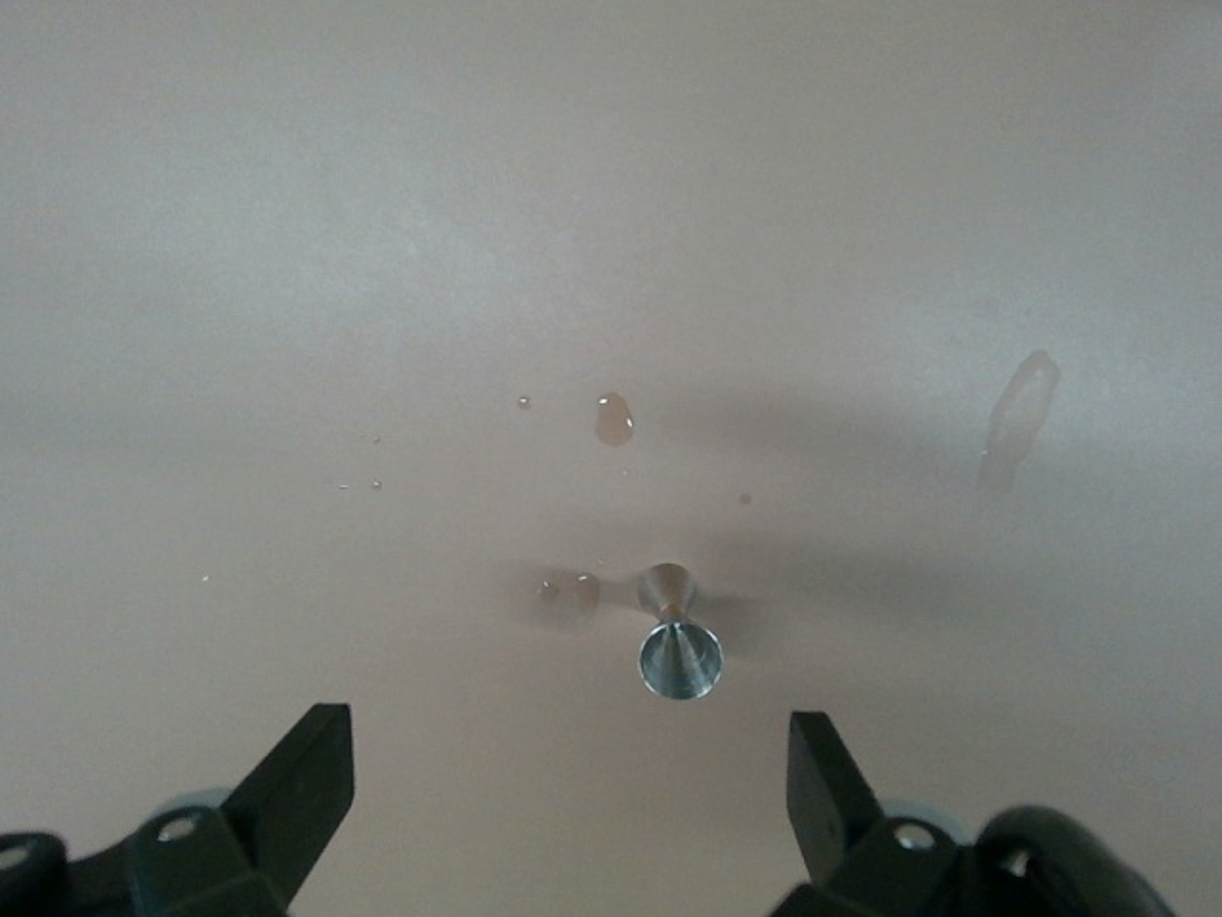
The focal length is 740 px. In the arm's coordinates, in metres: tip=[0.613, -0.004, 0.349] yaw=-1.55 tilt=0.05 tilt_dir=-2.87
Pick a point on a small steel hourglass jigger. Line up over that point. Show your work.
Small steel hourglass jigger: at (680, 654)
Going straight down, the gripper lands at: (595, 483)
Gap right in the picture ≈ 0.049 m
Gap up in the picture ≈ -0.088 m
Picture right, in the arm's axes = (cos(yaw), sin(yaw)) = (cos(-1.55), sin(-1.55)) = (0.021, -1.000)
Picture up, in the arm's axes = (-sin(yaw), cos(yaw)) = (1.000, 0.021)
Move = gap right * picture right + gap up * picture up = 0.049 * (0.021, -1.000) + (-0.088) * (1.000, 0.021) = (-0.087, -0.051) m
Target = tip + move = (0.613, -0.004) + (-0.087, -0.051) = (0.526, -0.055) m
Length of the move = sqrt((-0.087)^2 + (-0.051)^2) = 0.101 m
Lined up before the move (within 0.02 m)? 0.101 >= 0.02, so no
